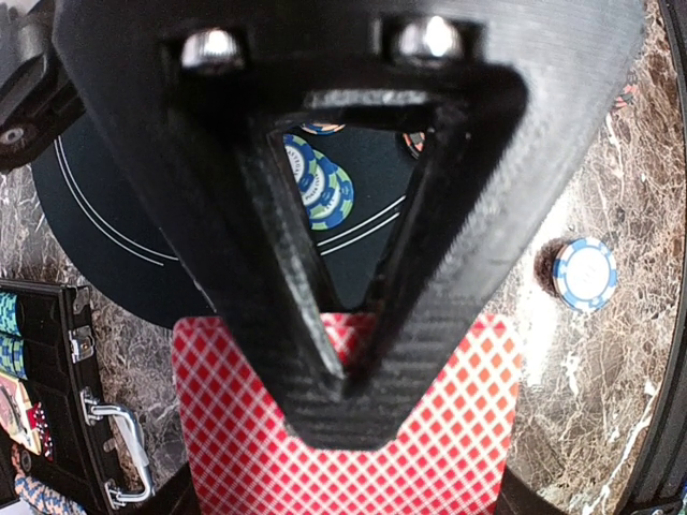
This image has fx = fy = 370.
Depth estimate for the point at column 486, row 333, please. [centimeters]

5.5

camera to the point at column 322, row 195 distance pls
[centimeters]

19.3

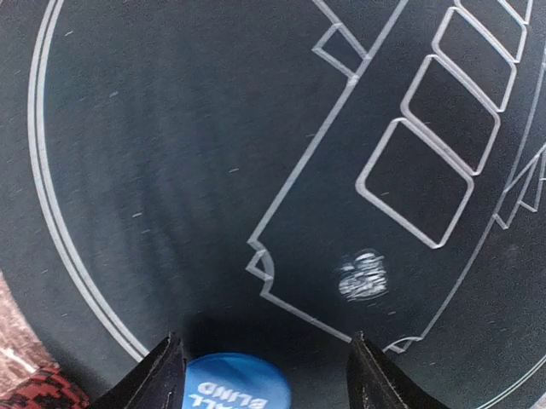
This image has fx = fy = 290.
Depth estimate for the point at column 56, row 45, please. [centimeters]

9.0

camera to the point at column 483, row 64 distance pls
[centimeters]

9.7

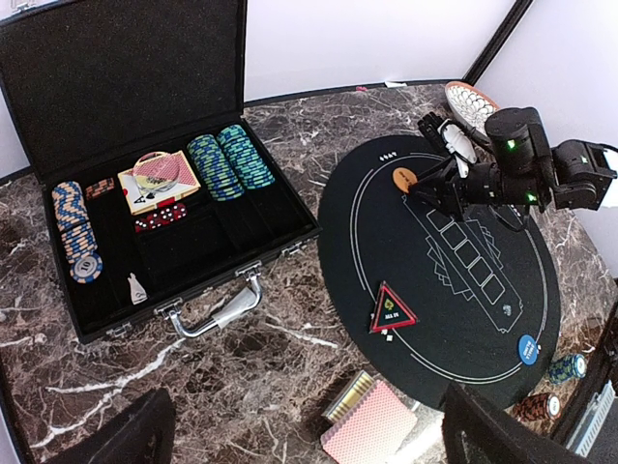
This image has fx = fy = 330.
Depth estimate for the point at column 488, row 242, please. [centimeters]

50.4

camera to the point at column 75, row 309 distance pls
[centimeters]

27.0

